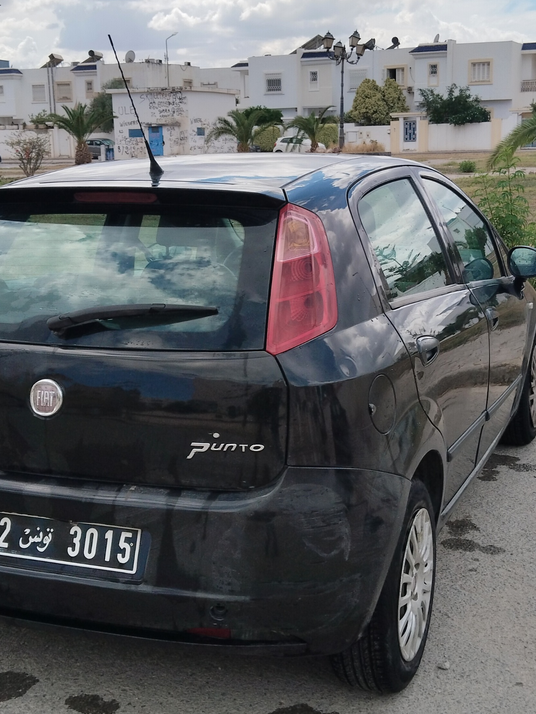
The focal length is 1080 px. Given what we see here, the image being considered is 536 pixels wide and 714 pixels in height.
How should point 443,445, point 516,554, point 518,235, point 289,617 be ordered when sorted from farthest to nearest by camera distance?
point 518,235 → point 516,554 → point 443,445 → point 289,617

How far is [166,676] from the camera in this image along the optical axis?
11.1 ft

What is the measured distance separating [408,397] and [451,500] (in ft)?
2.66

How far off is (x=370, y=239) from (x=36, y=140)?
33781 millimetres

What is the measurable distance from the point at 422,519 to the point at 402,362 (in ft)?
1.75

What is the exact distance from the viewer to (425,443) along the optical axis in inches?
132

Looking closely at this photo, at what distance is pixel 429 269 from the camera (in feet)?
12.9

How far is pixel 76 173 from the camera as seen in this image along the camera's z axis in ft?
11.7

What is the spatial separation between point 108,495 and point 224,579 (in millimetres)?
384

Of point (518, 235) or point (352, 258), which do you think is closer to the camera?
point (352, 258)

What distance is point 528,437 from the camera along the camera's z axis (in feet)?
19.3

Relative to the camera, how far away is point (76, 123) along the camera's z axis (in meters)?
43.1

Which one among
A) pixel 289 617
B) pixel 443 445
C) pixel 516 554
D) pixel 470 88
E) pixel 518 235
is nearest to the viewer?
pixel 289 617

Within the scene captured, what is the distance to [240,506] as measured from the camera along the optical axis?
2822mm

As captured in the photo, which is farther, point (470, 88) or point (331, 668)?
point (470, 88)

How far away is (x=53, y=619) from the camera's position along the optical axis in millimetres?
3039

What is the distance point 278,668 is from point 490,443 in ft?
5.59

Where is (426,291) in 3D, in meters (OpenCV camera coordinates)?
(0.56, -0.23, 3.79)

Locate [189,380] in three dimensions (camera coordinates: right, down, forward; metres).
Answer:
(-0.21, 0.06, 2.85)

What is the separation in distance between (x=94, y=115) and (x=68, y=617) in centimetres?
4275

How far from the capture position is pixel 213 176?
11.0 ft

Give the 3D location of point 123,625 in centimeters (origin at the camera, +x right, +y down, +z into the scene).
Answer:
(-39, 73, 294)
